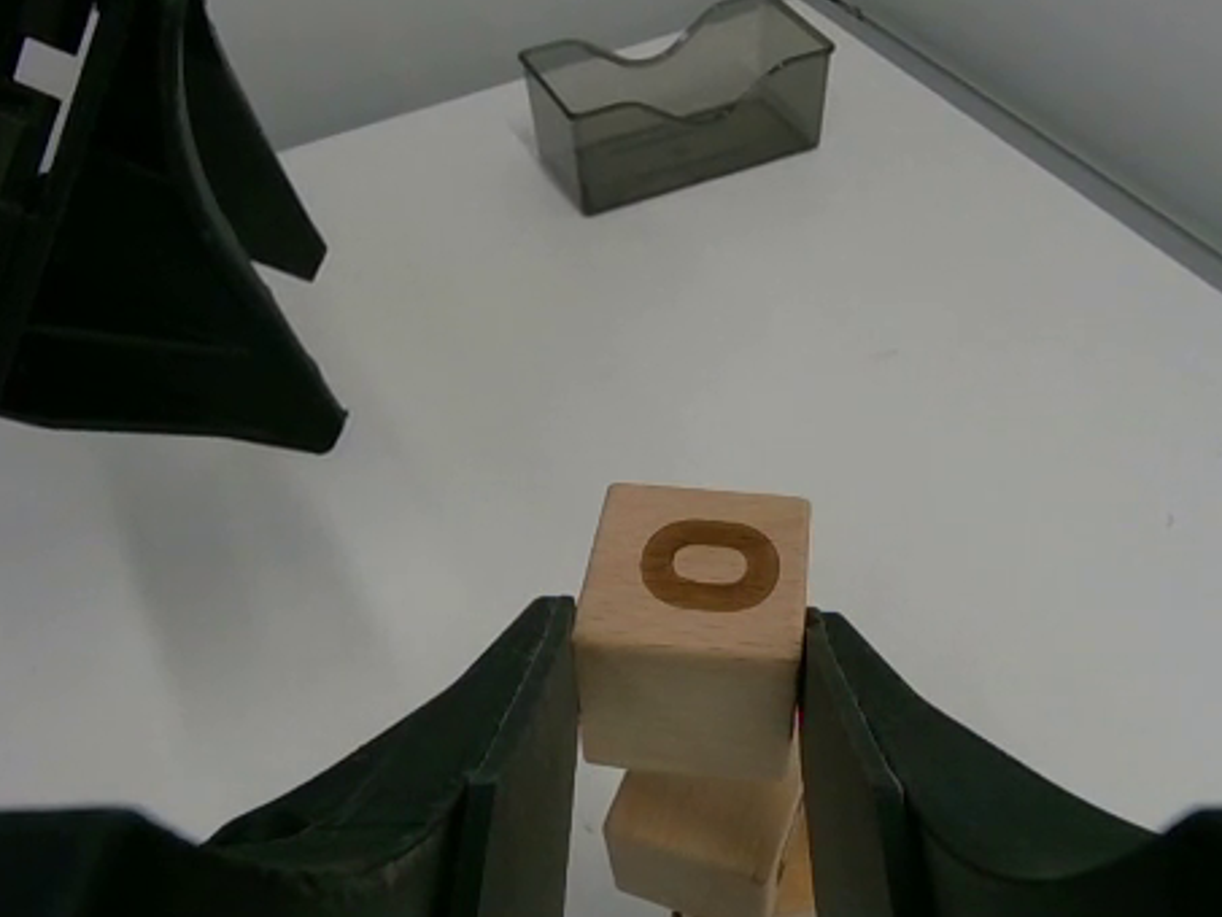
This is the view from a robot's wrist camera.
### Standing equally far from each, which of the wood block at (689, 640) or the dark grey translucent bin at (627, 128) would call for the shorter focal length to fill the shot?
the dark grey translucent bin

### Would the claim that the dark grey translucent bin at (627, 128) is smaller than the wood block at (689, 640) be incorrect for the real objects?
yes

